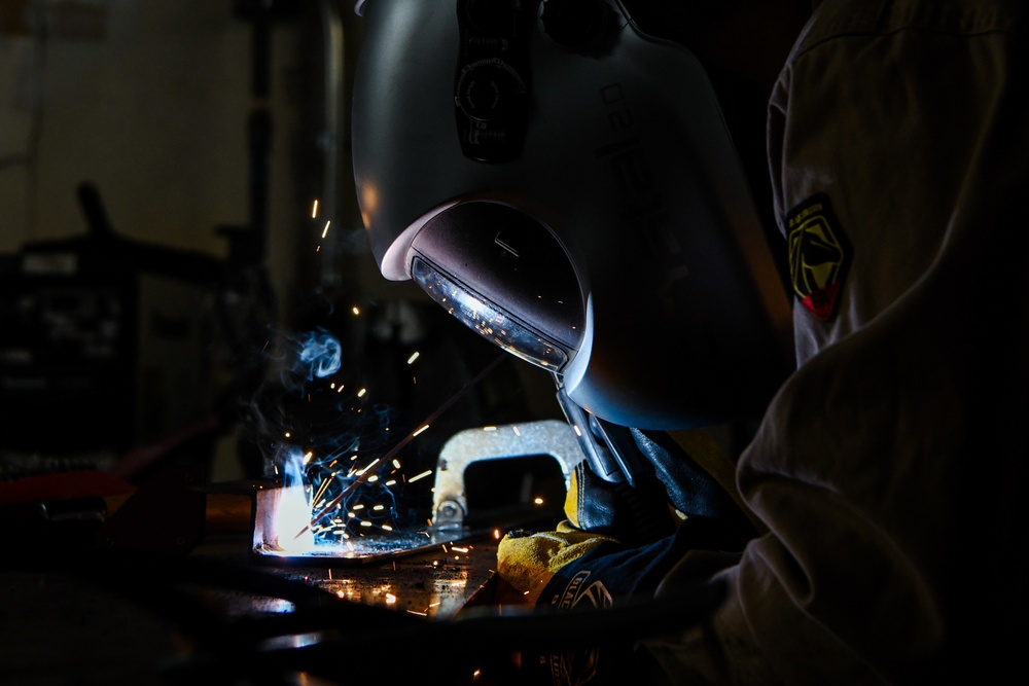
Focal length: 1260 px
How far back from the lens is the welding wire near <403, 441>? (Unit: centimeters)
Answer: 91cm.
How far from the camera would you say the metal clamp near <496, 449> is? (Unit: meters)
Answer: 0.96m.
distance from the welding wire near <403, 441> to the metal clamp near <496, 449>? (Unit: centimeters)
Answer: 8cm.
